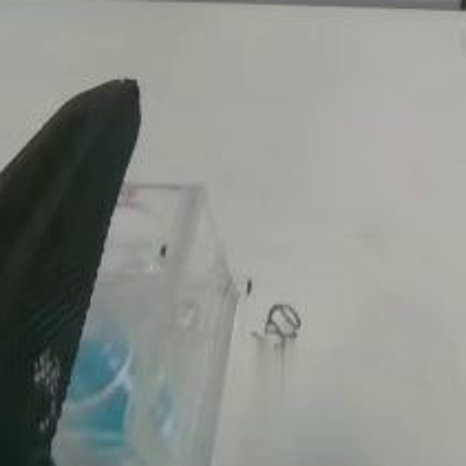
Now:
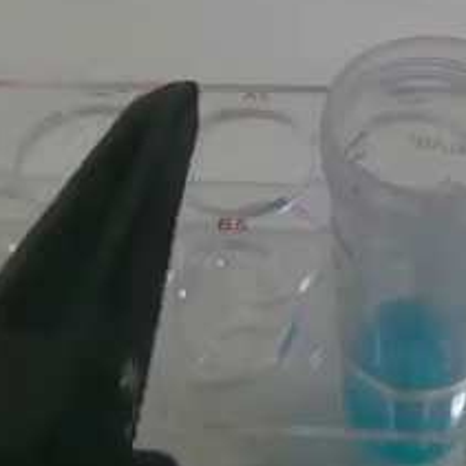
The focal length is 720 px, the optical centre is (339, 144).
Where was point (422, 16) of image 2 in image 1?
[241, 80]
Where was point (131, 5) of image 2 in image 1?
[7, 65]
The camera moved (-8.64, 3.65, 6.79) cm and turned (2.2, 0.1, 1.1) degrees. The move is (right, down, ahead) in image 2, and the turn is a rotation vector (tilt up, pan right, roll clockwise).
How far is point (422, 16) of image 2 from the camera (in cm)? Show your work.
Match in image 1: (241, 80)
Lens distortion: small
Corrected for the turn = (241, 80) rotated by (-2.2, -0.1, -1.1) degrees = (239, 110)
Parallax in x = 239 − 422 = -183 px
Pixels from centre = 239 − 339 = -100 px
Depth = (focal length × move right − pixels from centre × move ahead) ÷ parallax = (720 × (-8.64) − (-100) × 6.79) ÷ (-183) = (-6220.8 − (-679)) ÷ (-183) = -5541.8 ÷ (-183) = 30.3 cm
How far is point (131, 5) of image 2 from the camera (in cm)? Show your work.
Match in image 1: (7, 65)
Lens distortion: small
Corrected for the turn = (7, 65) rotated by (-2.2, -0.1, -1.1) degrees = (5, 99)
Parallax in x = 5 − 131 = -126 px
Pixels from centre = 5 − 339 = -334 px
Depth = (focal length × move right − pixels from centre × move ahead) ÷ parallax = (720 × (-8.64) − (-334) × 6.79) ÷ (-126) = (-6220.8 − (-2267.86)) ÷ (-126) = -3952.94 ÷ (-126) = 31.4 cm
